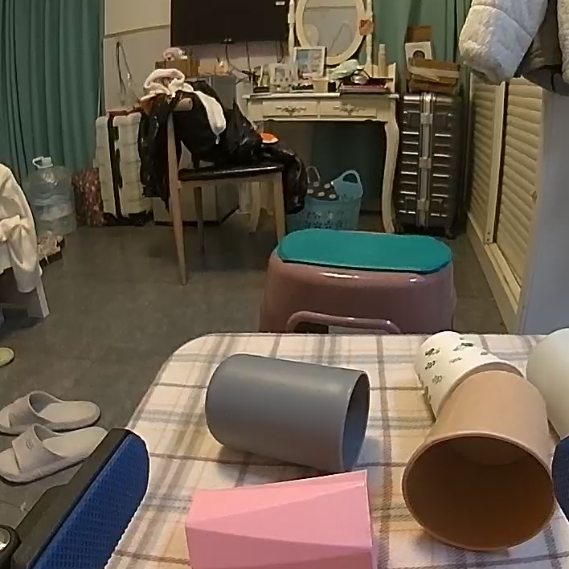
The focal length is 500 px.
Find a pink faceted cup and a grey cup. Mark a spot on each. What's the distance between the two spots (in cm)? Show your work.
Pink faceted cup: pixel (282, 529), depth ≈ 22.2 cm
Grey cup: pixel (288, 407), depth ≈ 31.0 cm
Gap in the image plane ≈ 4.3 cm
Depth gap = 31.0 - 22.2 = 8.8 cm
Total distance = √(gap in the image plane² + depth gap²) = √(4.3² + 8.8²) = 9.8 cm
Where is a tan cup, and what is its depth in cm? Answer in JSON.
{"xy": [485, 472], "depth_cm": 32.1}
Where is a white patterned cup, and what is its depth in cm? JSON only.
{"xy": [452, 362], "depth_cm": 35.5}
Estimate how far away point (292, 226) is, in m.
1.980
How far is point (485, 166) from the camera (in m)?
2.117
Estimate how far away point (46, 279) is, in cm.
195.9
